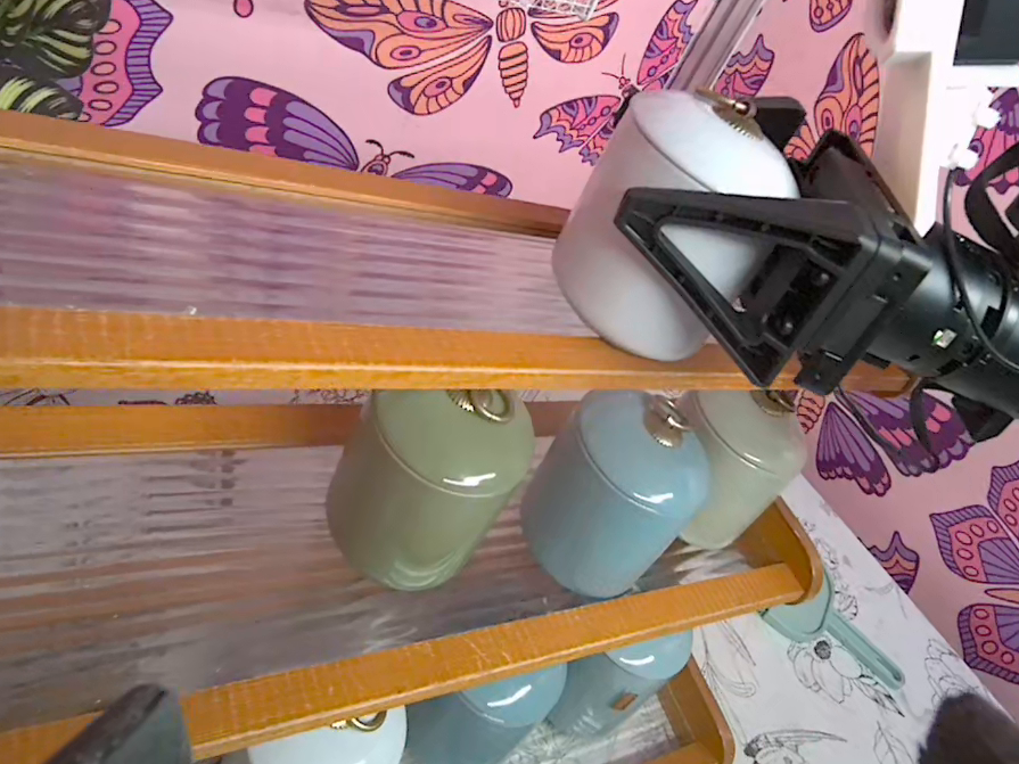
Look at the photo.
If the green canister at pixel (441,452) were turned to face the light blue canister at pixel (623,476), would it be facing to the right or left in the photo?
Right.

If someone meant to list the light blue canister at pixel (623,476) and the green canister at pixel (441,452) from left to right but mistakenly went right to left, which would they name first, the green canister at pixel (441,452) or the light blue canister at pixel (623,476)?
The light blue canister.

